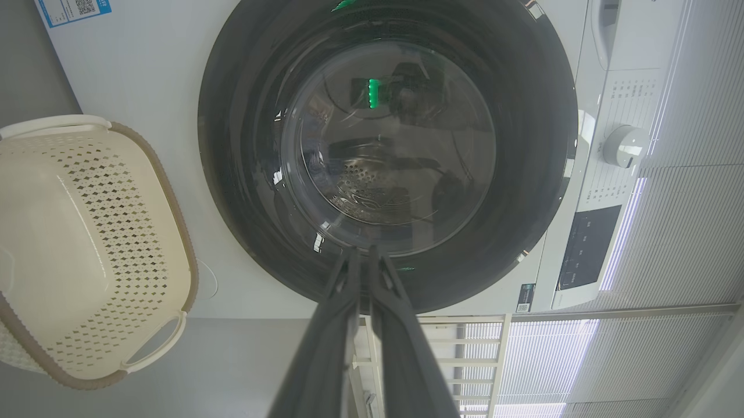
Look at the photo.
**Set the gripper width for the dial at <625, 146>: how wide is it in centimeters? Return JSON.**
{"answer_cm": 6}

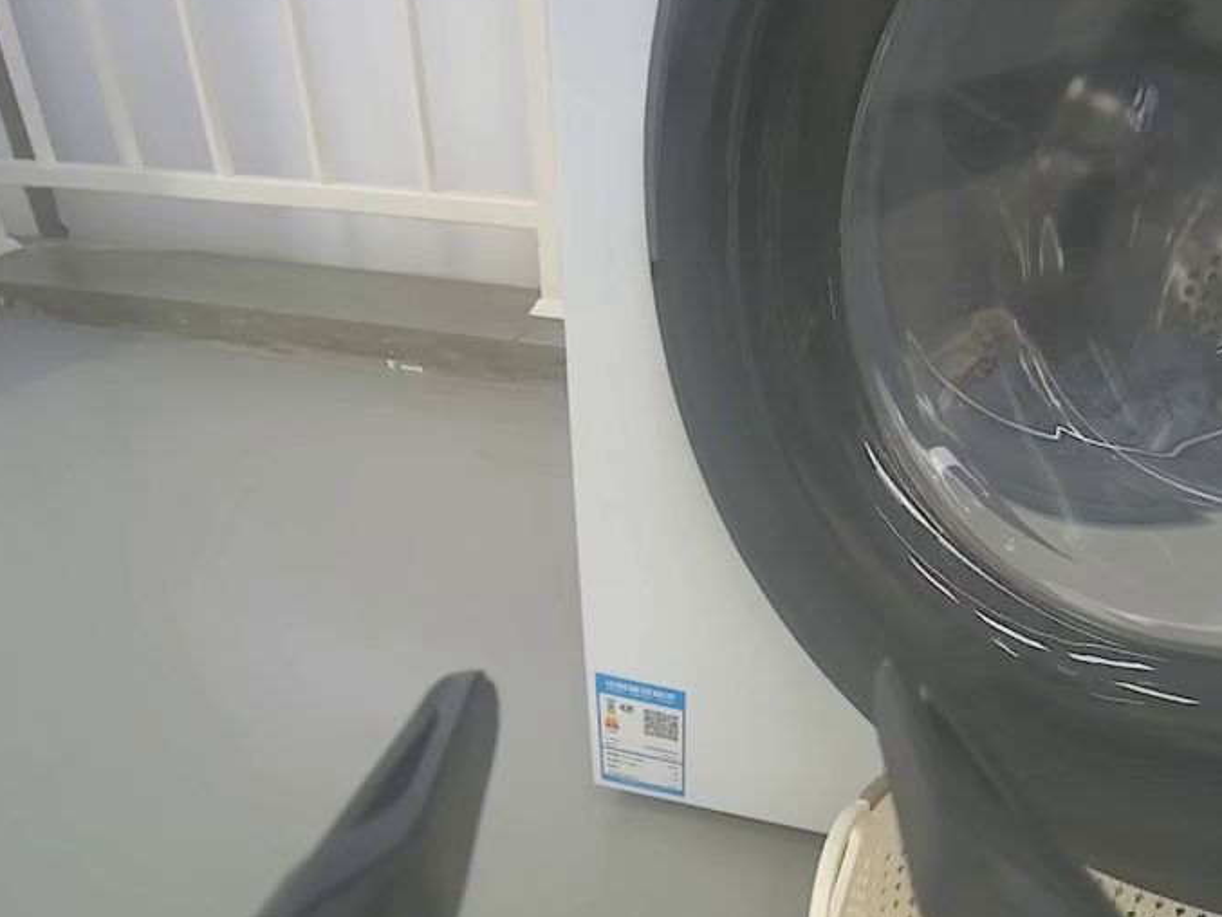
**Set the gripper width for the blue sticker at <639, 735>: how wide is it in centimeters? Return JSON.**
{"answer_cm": 7}

